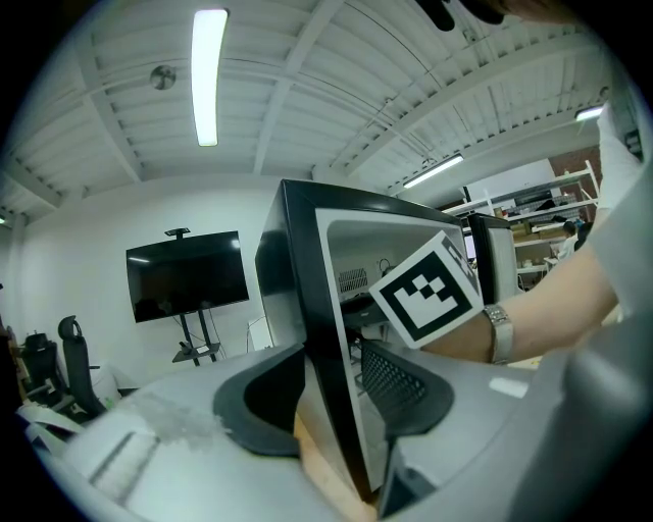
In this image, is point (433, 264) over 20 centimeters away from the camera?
no
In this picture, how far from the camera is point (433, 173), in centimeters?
Depth: 214.3 centimeters.
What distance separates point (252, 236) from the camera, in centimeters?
187.3 centimeters, roughly.
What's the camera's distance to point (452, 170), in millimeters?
2437 millimeters or so.
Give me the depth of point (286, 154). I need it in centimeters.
Roughly 191.6 centimeters.
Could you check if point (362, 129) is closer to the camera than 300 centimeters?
yes
